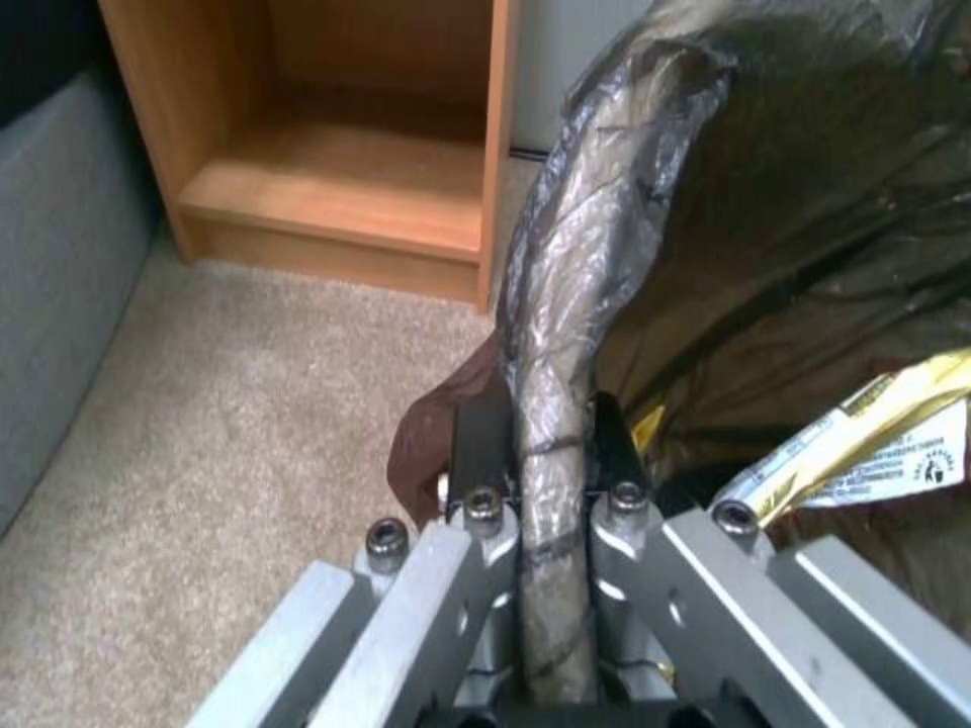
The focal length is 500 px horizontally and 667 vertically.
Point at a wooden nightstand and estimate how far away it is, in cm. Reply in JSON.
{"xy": [345, 152], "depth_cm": 66.7}
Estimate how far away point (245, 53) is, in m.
0.667
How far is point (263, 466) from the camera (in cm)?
46.6
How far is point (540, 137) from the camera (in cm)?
82.8
